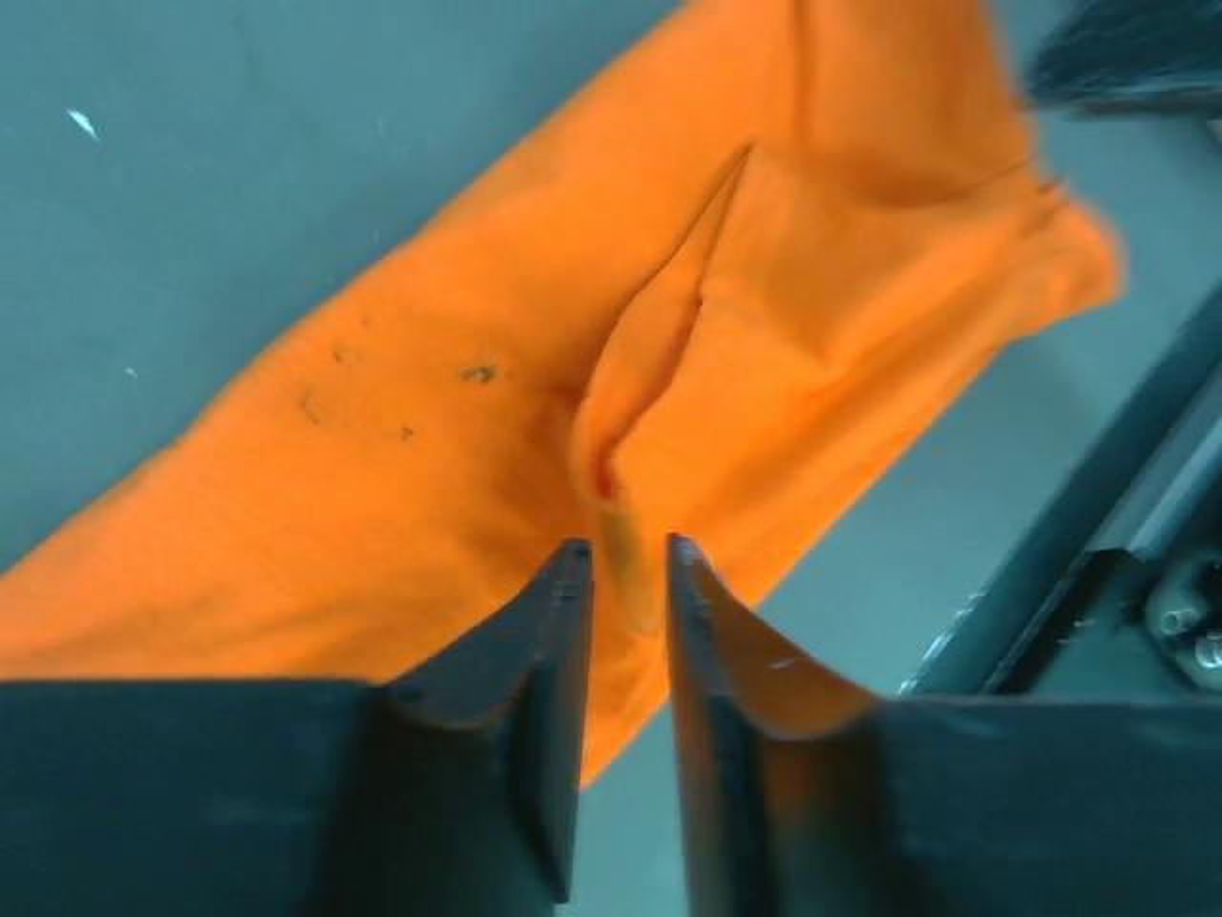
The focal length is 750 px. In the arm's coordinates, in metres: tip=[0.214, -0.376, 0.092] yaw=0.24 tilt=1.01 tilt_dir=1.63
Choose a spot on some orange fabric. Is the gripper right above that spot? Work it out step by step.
Orange fabric: pixel (694, 314)
Going straight down, the gripper lands at: (551, 552)
Offset right in the image: about 0.038 m
Offset up in the image: about 0.071 m
Image right, in the arm's axes = (cos(yaw), sin(yaw)) = (cos(0.24), sin(0.24)) = (0.971, 0.238)
Image up, in the arm's axes = (-sin(yaw), cos(yaw)) = (-0.238, 0.971)
Move = offset right * image right + offset up * image up = 0.038 * (0.971, 0.238) + 0.071 * (-0.238, 0.971) = (0.020, 0.078) m
Target = tip + move = (0.214, -0.376) + (0.020, 0.078) = (0.234, -0.298) m
Distance to move = sqrt(0.020^2 + 0.078^2) = 0.081 m
Lined up (within 0.02 m)? 0.081 >= 0.02, so no
